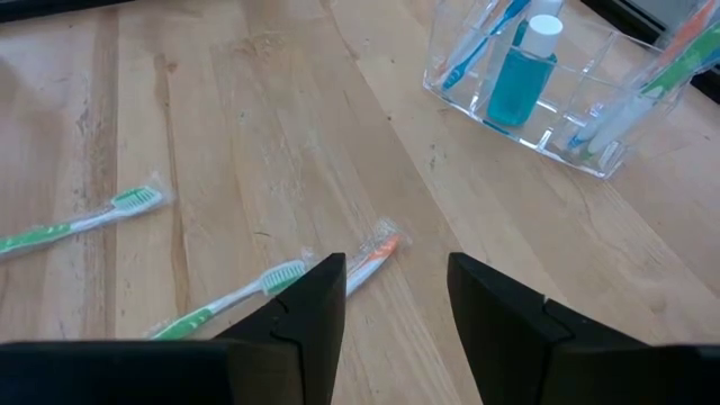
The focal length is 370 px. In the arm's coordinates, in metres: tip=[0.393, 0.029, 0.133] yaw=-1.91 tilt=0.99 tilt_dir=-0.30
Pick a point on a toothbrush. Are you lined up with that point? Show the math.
Toothbrush: pixel (284, 275)
Spot straight below the gripper: (392, 365)
Gap right in the image ≈ -0.068 m
Gap up in the image ≈ 0.052 m
Image right, in the arm's axes = (cos(yaw), sin(yaw)) = (cos(-1.91), sin(-1.91)) = (-0.333, -0.943)
Image up, in the arm's axes = (-sin(yaw), cos(yaw)) = (0.943, -0.333)
Move = gap right × image right + gap up × image up = -0.068 × (-0.333, -0.943) + 0.052 × (0.943, -0.333) = (0.072, 0.047) m
Target = tip + move = (0.393, 0.029) + (0.072, 0.047) = (0.465, 0.076) m
Distance to move = √(0.072² + 0.047²) = 0.086 m
Lined up (within 0.02 m)? 0.086 ≥ 0.02, so no
